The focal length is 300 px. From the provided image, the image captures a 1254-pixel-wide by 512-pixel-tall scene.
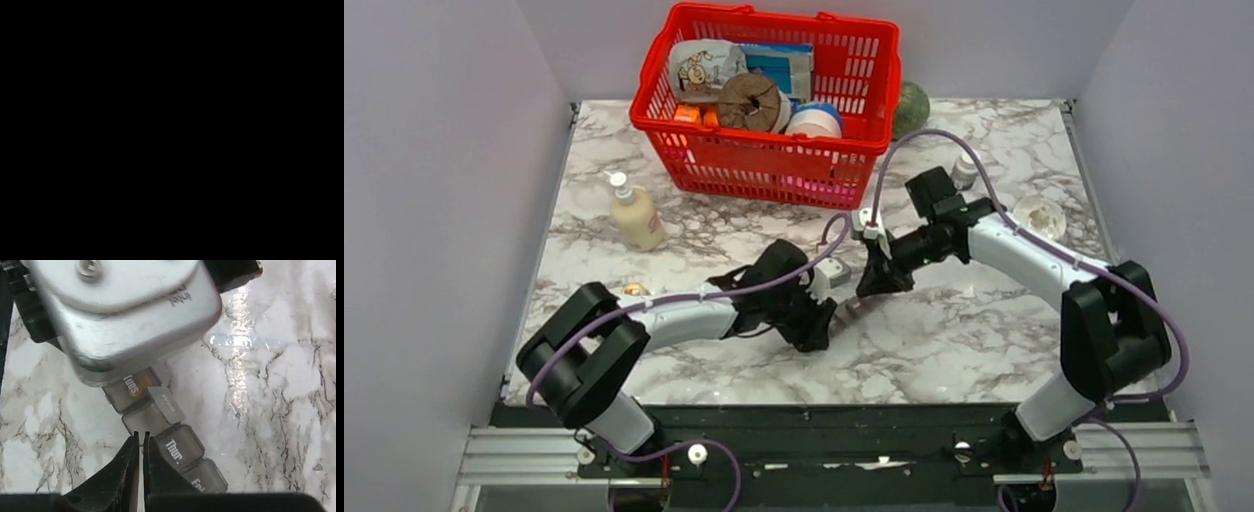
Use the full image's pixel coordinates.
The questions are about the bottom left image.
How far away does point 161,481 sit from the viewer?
0.088m

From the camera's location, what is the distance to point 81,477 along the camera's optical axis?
0.244 metres

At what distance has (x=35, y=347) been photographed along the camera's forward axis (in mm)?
271

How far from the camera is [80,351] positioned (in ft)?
0.219

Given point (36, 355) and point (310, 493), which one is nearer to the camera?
point (310, 493)

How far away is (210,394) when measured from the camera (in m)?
0.244

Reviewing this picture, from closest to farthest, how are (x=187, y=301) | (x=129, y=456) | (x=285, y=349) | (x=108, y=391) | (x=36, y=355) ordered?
1. (x=187, y=301)
2. (x=129, y=456)
3. (x=108, y=391)
4. (x=285, y=349)
5. (x=36, y=355)

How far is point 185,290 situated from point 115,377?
28 mm

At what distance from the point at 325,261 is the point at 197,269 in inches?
9.02

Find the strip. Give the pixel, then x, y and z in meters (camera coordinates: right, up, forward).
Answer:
(182, 450), at (0.010, -0.045, 0.208)

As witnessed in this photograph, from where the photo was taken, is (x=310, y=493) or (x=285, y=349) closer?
(x=310, y=493)

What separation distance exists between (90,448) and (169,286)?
20.5cm

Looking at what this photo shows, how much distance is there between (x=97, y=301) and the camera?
65mm

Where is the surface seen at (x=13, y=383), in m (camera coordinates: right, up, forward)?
(-0.143, 0.003, 0.267)

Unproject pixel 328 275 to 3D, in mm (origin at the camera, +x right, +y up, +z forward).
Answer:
(130, 89, 250)

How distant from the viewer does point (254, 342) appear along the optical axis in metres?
0.247

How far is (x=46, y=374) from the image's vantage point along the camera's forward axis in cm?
26.5
